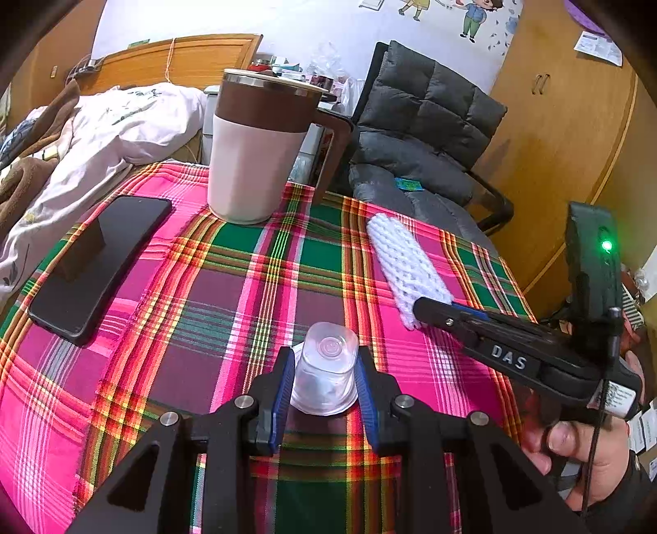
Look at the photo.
Guess how far point (234,124) is from the lens. (Unit: cm) Round it. Just the number.
15
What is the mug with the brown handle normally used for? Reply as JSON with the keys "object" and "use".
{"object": "mug", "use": "holding drinks"}
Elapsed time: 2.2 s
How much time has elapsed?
2.2 seconds
Relative to the plaid tablecloth at (205,296), how far back does the grey padded chair at (418,136) sit (cm)? Round it. Just the number.
45
What's the range from the camera to the tall brown-and-cream mug at (258,151) (cm)? Round it. Just the number.
17
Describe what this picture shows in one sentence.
A black gripper reaches toward a small clear plastic item on a plaid-covered table with a phone and a mug, while a hand holds another gripper device at the right and a bed and a chair stand behind.
How far away from the viewer does point (154,176) sit (cm)? Round it. Just the number.
23
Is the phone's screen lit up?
No, the phone's screen is dark.
